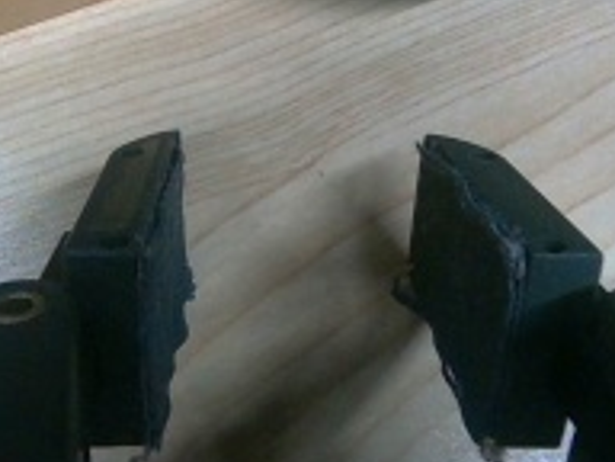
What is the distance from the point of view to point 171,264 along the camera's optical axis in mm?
83

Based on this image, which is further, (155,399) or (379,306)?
(379,306)

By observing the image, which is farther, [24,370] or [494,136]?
[494,136]

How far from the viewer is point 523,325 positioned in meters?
0.072

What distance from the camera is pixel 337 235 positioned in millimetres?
113

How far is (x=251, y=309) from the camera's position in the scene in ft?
0.351

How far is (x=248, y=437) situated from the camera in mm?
100

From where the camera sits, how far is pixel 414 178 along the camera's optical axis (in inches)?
4.66

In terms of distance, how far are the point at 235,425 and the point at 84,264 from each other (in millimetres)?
42

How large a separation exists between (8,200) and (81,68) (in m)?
0.027

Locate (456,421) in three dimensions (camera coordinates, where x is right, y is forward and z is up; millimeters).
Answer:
(21, 105, -27)

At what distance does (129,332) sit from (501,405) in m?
0.039

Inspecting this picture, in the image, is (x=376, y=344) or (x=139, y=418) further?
(x=376, y=344)

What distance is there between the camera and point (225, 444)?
0.327 ft

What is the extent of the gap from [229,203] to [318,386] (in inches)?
1.25

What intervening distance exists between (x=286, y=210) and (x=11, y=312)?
0.054m

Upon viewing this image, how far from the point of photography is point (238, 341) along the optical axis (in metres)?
0.105

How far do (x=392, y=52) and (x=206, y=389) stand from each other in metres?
0.068

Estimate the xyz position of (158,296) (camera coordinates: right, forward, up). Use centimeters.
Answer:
(-1.7, 7.6, -0.7)

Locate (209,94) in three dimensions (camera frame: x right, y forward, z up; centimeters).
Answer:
(-1.7, 11.9, 2.4)

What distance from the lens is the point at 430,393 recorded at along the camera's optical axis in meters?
0.106
